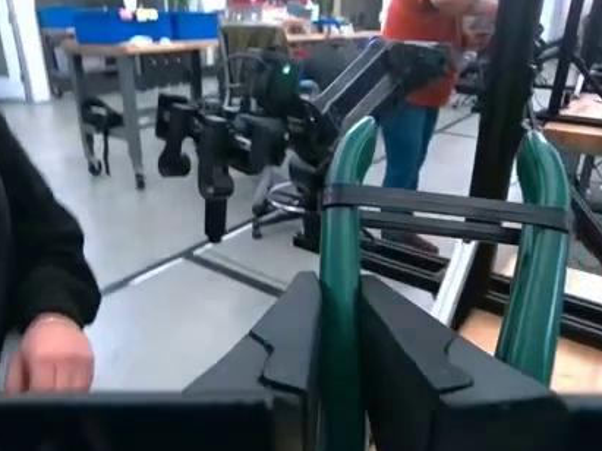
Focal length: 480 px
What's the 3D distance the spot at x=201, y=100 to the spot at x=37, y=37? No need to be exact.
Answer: around 5.4 m
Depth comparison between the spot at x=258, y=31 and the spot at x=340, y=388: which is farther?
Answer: the spot at x=258, y=31
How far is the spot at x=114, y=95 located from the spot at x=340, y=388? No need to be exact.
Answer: around 4.1 m
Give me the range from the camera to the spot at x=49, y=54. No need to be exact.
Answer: around 4.9 m
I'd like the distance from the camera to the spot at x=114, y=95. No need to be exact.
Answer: around 3.7 m
